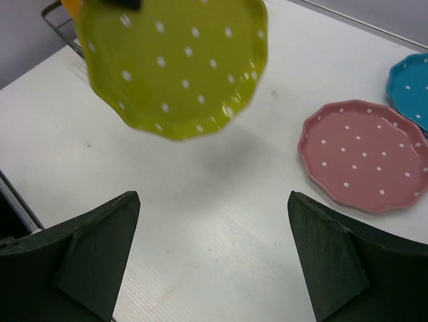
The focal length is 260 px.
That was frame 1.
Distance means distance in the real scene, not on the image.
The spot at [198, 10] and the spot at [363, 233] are 25.0 cm apart.
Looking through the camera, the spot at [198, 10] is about 25.7 cm away.
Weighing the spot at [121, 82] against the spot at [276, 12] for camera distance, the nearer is the spot at [121, 82].
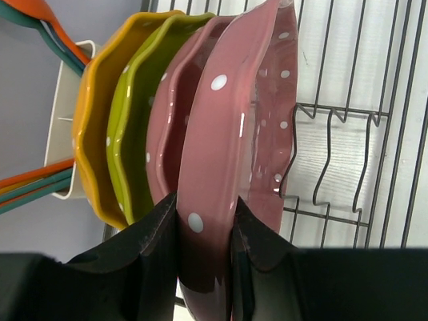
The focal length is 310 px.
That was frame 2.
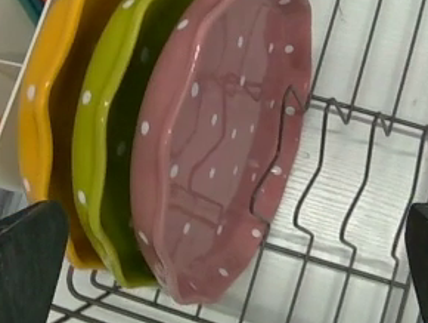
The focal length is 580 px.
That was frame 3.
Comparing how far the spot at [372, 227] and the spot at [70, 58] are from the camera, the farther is the spot at [372, 227].
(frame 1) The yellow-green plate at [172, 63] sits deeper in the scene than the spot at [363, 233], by 17.8 cm.
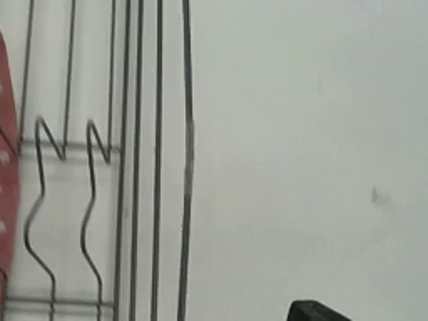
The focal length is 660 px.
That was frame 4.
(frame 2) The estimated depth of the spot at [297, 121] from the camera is 33.8 cm.
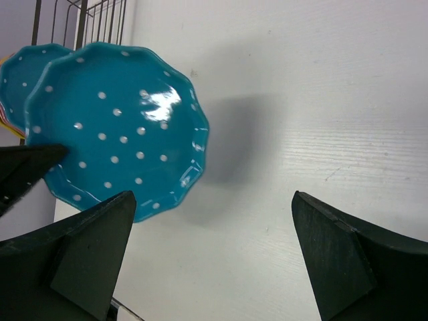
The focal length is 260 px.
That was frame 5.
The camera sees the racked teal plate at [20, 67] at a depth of 48.6 cm.
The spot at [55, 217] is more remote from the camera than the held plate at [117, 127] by 44.0 cm.
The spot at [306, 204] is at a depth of 12.4 cm.
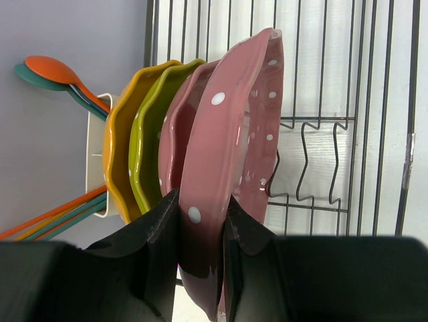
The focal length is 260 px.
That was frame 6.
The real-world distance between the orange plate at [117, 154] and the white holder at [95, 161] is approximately 9.3 cm.
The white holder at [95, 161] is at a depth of 29.2 cm.
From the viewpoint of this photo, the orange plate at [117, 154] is 21.5 cm away.
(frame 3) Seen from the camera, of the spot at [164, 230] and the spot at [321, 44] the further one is the spot at [321, 44].
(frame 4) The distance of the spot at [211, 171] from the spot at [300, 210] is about 7.0 cm.
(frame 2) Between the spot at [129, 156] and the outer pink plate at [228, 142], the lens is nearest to the outer pink plate at [228, 142].
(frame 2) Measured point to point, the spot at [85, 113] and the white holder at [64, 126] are 9.2 cm apart.
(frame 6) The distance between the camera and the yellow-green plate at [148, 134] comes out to 20.9 cm.
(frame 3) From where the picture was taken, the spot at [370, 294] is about 40.1 cm away.
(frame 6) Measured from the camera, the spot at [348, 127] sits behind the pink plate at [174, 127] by 12.9 cm.
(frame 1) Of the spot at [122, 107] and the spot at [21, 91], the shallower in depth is the spot at [122, 107].
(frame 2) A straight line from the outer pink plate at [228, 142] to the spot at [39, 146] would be 26.4 cm long.
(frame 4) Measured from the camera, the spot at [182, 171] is 47.5 cm away.
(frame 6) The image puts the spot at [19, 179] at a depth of 25.1 cm.
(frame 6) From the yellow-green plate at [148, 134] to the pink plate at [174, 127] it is 2.8 cm.
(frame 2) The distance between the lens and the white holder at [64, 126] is 27.3 cm.
